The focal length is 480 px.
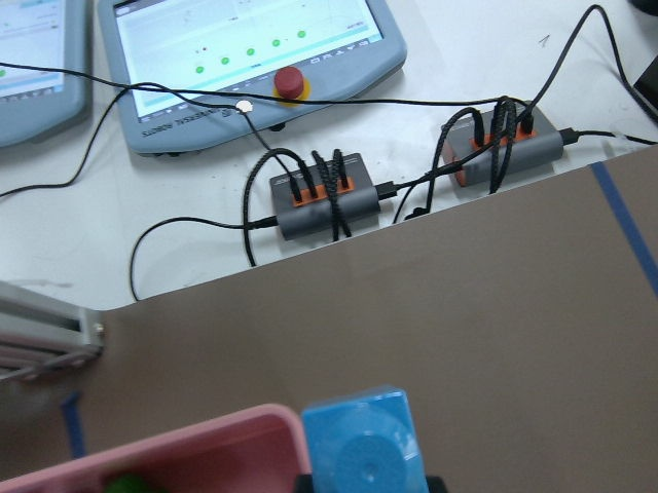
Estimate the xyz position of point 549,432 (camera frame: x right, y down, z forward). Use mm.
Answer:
(135, 116, 293)

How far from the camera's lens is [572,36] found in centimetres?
50.4

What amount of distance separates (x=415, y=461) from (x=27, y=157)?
550 mm

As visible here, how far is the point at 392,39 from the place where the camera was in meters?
0.49

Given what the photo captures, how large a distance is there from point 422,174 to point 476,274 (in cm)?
17.0

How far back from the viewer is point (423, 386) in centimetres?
30.8

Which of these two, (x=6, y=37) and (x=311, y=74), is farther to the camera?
(x=6, y=37)

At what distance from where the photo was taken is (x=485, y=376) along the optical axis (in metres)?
0.31

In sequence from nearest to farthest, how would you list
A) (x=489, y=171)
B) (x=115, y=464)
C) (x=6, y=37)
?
1. (x=115, y=464)
2. (x=489, y=171)
3. (x=6, y=37)

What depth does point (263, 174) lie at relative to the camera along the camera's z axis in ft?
1.60

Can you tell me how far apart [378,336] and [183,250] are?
238mm

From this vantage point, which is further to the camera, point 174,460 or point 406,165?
point 406,165

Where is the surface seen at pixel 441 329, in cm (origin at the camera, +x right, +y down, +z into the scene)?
(7.5, 5.7, 31.9)

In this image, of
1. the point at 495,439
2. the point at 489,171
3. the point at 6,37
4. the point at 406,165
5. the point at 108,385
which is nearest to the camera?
the point at 495,439

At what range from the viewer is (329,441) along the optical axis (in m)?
0.14

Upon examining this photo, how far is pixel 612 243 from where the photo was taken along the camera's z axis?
32.7 cm

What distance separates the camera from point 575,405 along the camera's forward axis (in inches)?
11.68

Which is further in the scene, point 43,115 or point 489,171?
point 43,115

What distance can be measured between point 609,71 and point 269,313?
432 millimetres

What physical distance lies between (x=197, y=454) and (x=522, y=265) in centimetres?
25.0

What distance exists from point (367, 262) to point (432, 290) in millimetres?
49

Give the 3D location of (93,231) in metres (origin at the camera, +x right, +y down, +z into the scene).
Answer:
(-0.243, -0.014, 0.486)

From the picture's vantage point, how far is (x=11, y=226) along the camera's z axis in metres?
0.50
